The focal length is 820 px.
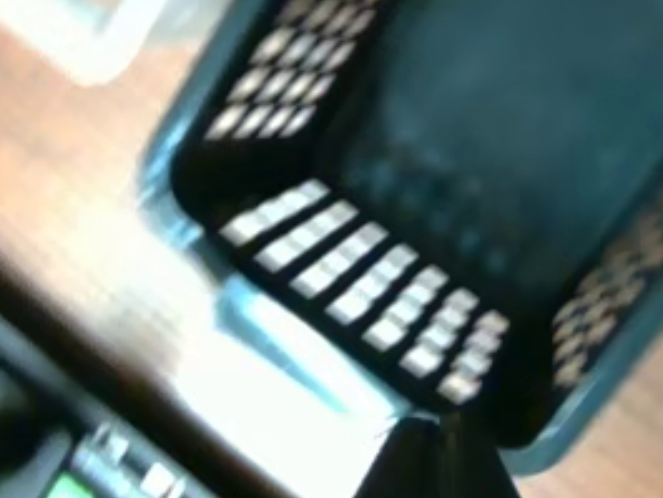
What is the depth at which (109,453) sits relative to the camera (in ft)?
1.055

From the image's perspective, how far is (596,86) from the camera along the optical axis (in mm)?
253

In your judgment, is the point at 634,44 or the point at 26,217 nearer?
the point at 634,44

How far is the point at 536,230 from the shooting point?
26.8 cm

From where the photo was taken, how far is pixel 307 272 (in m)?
0.228

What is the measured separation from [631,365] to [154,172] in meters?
0.129

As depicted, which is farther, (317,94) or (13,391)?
(13,391)

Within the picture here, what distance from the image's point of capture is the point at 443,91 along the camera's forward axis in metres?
0.271

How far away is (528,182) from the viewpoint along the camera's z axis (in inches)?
10.50

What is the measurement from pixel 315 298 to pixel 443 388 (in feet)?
0.134

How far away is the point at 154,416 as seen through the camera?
0.333 m

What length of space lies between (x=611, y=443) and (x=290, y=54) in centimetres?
16.9

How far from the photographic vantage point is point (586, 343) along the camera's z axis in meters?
0.210

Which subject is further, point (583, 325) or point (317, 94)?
point (317, 94)

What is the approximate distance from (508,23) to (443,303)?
94 mm

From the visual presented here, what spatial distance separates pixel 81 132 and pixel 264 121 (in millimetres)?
107

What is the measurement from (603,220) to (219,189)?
0.123m

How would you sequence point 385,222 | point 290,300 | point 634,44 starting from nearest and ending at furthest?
point 290,300, point 634,44, point 385,222

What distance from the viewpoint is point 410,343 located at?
0.224 metres

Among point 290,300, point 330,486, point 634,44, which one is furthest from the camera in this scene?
point 330,486

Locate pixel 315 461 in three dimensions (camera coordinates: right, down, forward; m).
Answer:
(-0.005, 0.079, 0.315)

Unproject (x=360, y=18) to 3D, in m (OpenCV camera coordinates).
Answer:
(0.010, -0.073, 0.254)

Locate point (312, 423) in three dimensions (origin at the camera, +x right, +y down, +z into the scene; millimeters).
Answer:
(-6, 64, 312)
